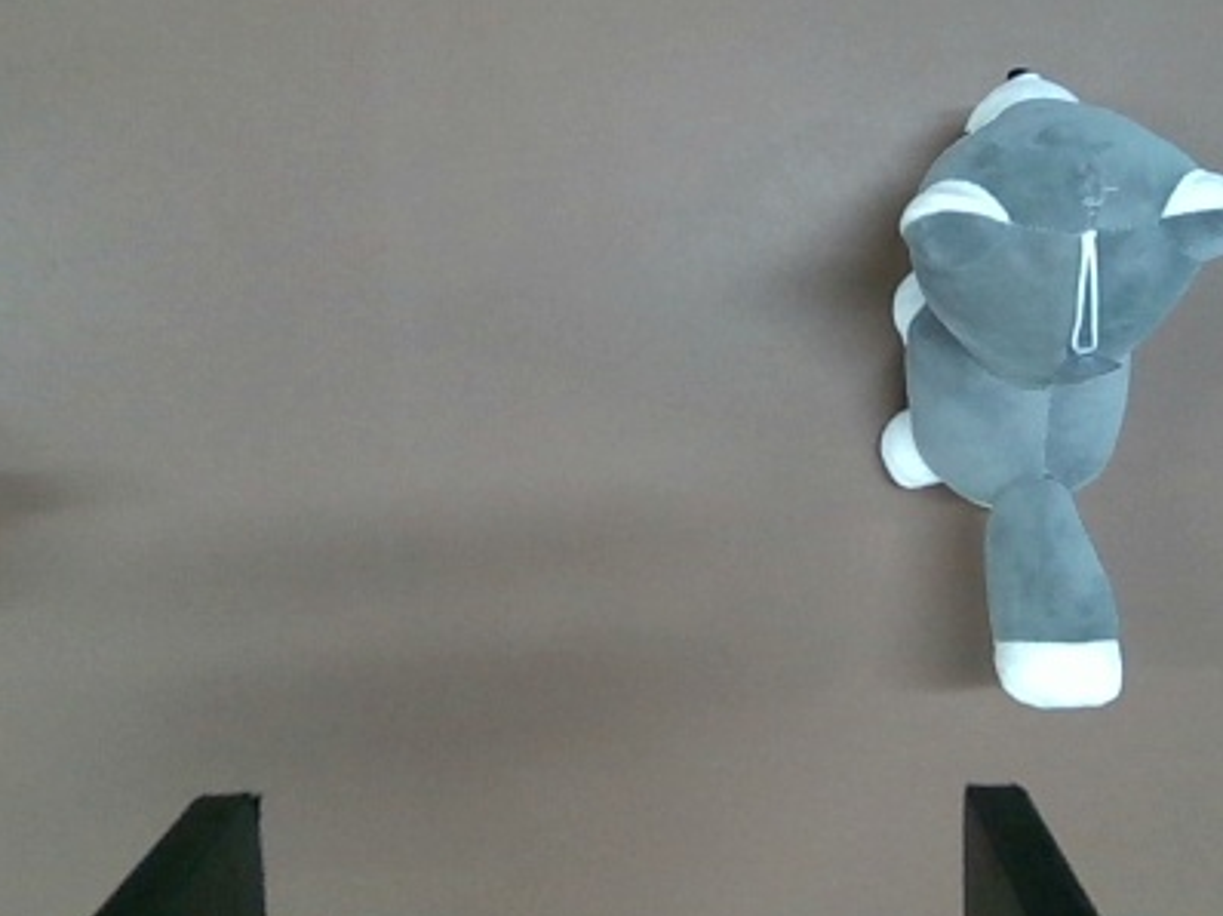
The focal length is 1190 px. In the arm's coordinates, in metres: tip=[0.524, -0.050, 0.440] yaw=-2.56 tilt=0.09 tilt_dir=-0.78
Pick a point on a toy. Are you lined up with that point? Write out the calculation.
Toy: at (1058, 232)
Going straight down, the gripper lands at: (681, 466)
Error right in the picture ≈ 0.148 m
Error up in the picture ≈ 0.104 m
Picture right, in the arm's axes = (cos(yaw), sin(yaw)) = (cos(-2.56), sin(-2.56)) = (-0.836, -0.549)
Picture up, in the arm's axes = (-sin(yaw), cos(yaw)) = (0.549, -0.836)
Move = error right × picture right + error up × picture up = 0.148 × (-0.836, -0.549) + 0.104 × (0.549, -0.836) = (-0.067, -0.168) m
New position = tip + move = (0.524, -0.050) + (-0.067, -0.168) = (0.457, -0.218) m
Length of the move = √((-0.067)² + (-0.168)²) = 0.181 m
Lined up (within 0.02 m)? 0.181 ≥ 0.02, so no
